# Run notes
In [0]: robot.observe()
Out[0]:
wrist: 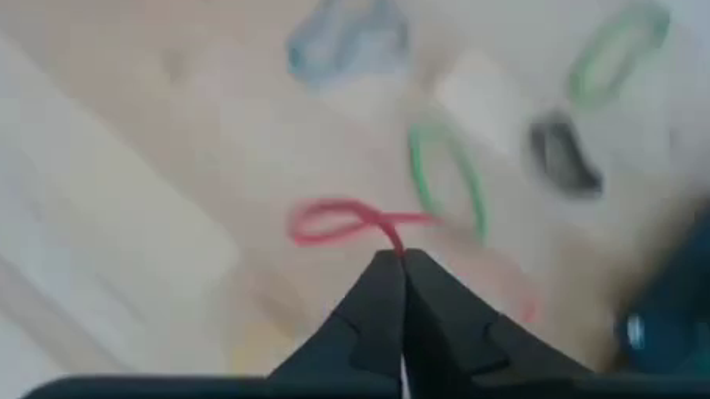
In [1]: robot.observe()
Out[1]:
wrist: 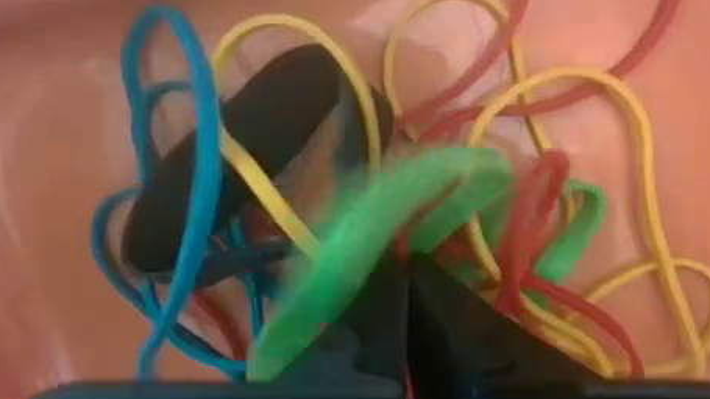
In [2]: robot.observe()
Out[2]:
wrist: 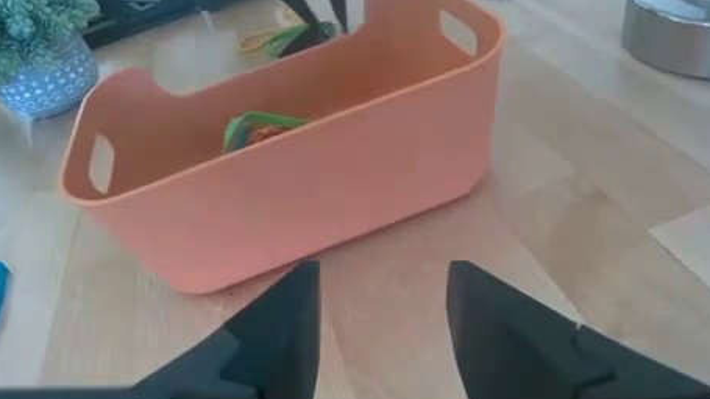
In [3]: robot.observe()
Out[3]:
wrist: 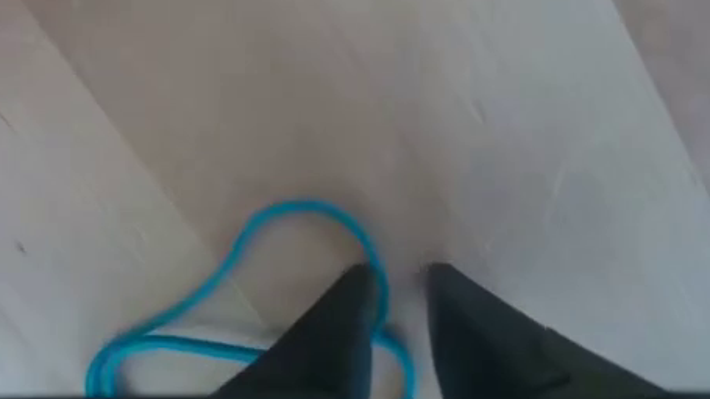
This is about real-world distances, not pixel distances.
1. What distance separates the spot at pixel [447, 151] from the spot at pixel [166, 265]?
about 59 millimeters
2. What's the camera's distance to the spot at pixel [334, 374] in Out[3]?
about 61 millimeters
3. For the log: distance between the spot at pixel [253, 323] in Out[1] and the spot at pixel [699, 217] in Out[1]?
about 105 millimeters
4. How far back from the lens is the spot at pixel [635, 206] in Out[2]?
about 236 millimeters
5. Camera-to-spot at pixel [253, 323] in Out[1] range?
about 114 millimeters
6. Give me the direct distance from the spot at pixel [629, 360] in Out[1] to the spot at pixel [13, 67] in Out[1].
about 155 millimeters
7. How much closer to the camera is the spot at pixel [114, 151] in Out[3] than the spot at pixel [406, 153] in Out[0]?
211 millimeters
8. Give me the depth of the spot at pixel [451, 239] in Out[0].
about 303 millimeters
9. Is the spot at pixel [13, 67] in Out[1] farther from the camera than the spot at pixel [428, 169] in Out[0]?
no
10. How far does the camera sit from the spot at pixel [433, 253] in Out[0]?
about 301 millimeters
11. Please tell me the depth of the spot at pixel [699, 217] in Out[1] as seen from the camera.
about 116 millimeters
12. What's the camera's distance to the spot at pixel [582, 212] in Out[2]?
about 241 millimeters
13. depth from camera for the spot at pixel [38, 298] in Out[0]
about 277 millimeters
